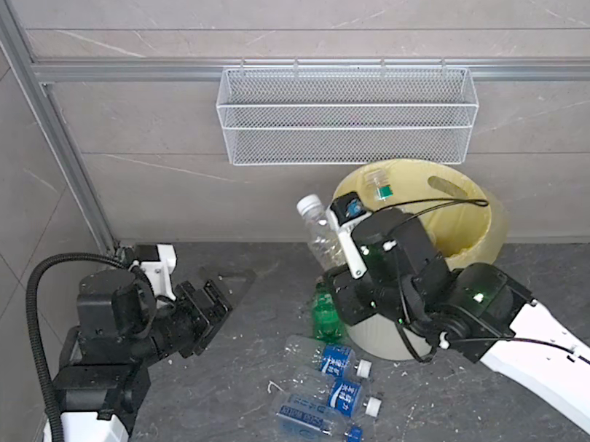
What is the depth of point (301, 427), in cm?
89.0
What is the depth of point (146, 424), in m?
0.944
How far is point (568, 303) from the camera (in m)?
1.124
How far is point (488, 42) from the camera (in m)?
0.914
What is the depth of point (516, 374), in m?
0.484
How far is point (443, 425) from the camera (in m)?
0.949
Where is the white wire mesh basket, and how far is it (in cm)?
(251, 118), 90.8 cm
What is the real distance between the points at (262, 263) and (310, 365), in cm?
32.6
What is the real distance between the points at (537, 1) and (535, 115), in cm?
21.3
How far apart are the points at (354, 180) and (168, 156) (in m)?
0.414
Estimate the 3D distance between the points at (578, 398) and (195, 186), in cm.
90.0
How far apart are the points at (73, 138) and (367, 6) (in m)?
0.630
